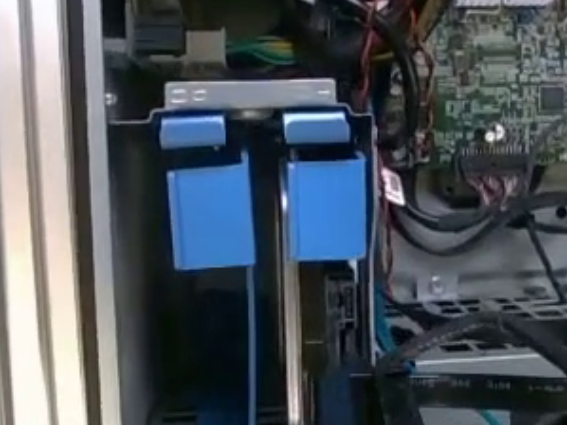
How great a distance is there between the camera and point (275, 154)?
206mm

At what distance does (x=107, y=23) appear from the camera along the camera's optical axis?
7.79 inches

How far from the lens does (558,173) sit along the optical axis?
0.351m

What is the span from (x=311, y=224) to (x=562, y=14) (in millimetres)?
208

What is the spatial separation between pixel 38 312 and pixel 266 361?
0.525 ft

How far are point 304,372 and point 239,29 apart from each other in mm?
172

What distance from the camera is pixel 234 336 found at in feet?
1.104

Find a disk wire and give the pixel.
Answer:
[406,389]

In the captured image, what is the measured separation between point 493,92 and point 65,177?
198 millimetres

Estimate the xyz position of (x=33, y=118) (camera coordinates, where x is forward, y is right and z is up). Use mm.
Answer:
(340, -113, 43)

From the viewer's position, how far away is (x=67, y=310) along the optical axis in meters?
0.349

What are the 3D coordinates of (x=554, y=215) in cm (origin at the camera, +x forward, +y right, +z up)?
(35.6, 12.9, -0.1)

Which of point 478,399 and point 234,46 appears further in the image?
point 234,46

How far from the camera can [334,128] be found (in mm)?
188

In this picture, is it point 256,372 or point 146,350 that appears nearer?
point 256,372

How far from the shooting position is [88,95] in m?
0.178

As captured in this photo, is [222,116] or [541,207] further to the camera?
[541,207]

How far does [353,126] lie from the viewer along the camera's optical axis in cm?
19.5
